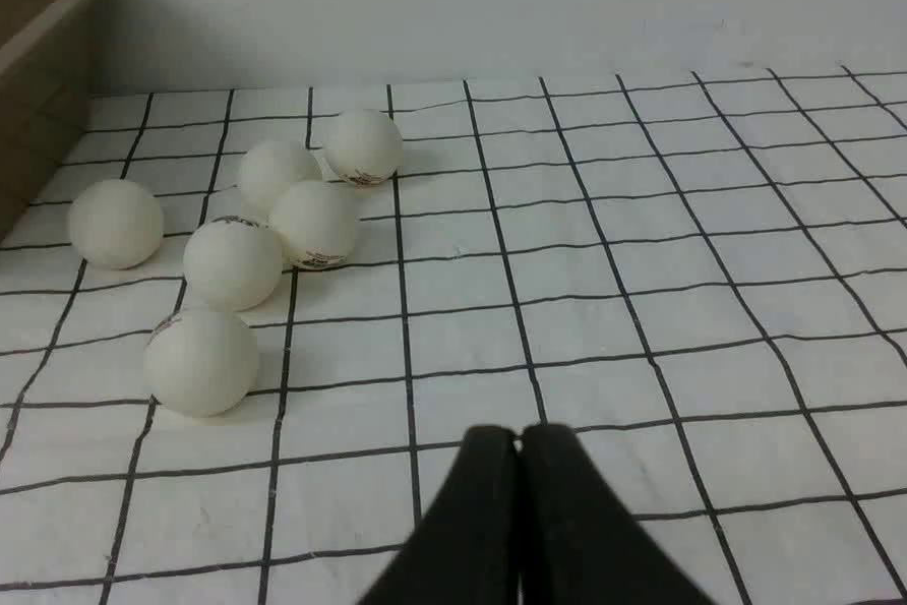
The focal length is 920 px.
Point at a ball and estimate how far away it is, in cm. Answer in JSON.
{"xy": [114, 217], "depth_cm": 40.5}
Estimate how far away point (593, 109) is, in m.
0.546
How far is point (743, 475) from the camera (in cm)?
31.2
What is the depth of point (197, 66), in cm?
57.1
